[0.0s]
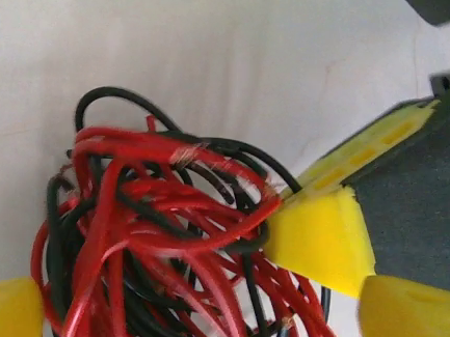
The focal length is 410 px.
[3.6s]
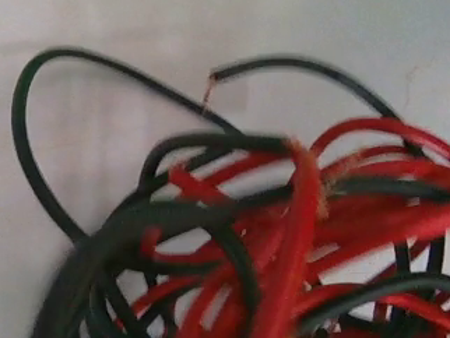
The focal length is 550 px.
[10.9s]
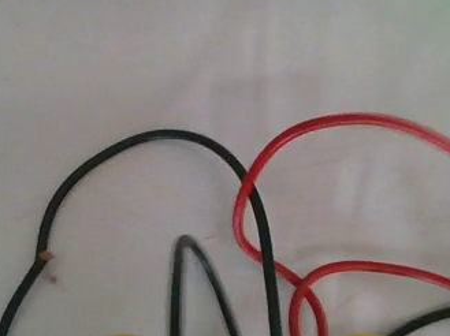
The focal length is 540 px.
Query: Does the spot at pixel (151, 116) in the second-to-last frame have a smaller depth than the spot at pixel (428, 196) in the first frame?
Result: Nope
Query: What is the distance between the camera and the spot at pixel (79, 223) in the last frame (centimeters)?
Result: Approx. 16.6 centimetres
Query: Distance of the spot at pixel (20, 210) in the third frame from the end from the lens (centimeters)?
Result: Approx. 13.2 centimetres
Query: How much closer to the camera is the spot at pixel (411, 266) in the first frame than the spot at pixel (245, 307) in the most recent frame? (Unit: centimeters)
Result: 5.8 centimetres
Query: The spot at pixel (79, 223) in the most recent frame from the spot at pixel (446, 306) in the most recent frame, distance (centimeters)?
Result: Approx. 12.2 centimetres
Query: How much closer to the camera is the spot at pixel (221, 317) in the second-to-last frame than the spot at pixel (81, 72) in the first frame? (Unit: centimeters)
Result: 6.6 centimetres
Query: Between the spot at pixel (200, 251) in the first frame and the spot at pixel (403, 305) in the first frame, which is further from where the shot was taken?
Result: The spot at pixel (200, 251) in the first frame
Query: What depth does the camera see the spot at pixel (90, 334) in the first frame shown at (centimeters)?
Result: Approx. 9.8 centimetres
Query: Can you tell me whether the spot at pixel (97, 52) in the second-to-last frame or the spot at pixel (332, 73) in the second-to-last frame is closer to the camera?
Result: The spot at pixel (97, 52) in the second-to-last frame
